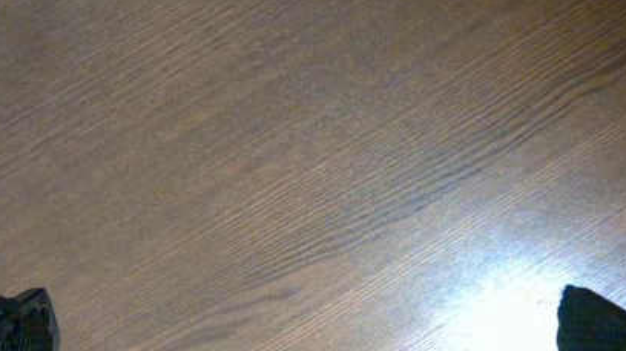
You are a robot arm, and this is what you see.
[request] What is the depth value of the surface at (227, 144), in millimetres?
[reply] Roughly 341 mm from the viewpoint.
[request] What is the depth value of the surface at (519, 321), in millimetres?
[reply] Roughly 358 mm from the viewpoint.
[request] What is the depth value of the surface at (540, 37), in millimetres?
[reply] Roughly 356 mm from the viewpoint.
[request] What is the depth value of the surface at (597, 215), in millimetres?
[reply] Roughly 361 mm from the viewpoint.
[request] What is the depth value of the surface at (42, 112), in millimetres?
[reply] Roughly 330 mm from the viewpoint.
